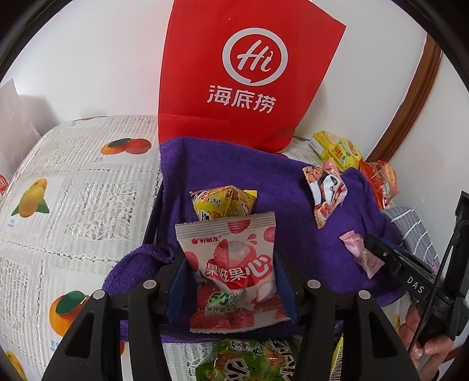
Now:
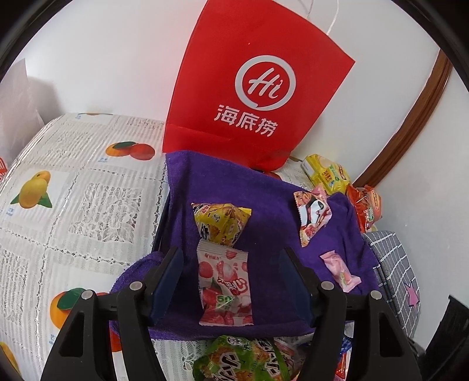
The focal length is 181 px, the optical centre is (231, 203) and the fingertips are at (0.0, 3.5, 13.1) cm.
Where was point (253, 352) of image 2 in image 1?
[265, 357]
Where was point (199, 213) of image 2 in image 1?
[198, 200]
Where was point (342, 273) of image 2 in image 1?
[364, 254]
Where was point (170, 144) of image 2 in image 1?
[165, 134]
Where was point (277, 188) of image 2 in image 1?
[284, 167]
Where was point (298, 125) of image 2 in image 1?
[298, 98]
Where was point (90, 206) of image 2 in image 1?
[85, 206]
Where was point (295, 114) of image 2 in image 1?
[293, 86]
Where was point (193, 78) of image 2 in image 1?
[178, 62]
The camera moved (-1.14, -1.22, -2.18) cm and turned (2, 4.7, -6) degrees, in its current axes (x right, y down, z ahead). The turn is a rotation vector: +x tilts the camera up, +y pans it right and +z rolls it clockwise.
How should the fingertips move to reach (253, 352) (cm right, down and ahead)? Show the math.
Match in image 1: (265, 357)
Lens distortion: too large to triangulate
Estimated depth ~ 9.3 cm
Right of the camera ~ 1.5 cm
Down from the camera ~ 10.4 cm
Offset = (right, down, depth) - fingertips = (1.5, 10.4, 9.3) - (0.0, 3.5, 13.1) = (1.5, 6.9, -3.8) cm
Between the fingers? no
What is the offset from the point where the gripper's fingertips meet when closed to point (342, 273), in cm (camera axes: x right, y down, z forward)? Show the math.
Match in image 1: (364, 254)
Lens distortion: too large to triangulate
Estimated depth ~ 20.1 cm
Right of the camera ~ 15.3 cm
Down from the camera ~ 9.7 cm
Offset = (right, down, depth) - fingertips = (15.3, 9.7, 20.1) - (0.0, 3.5, 13.1) = (15.3, 6.2, 7.0) cm
Between the fingers? no
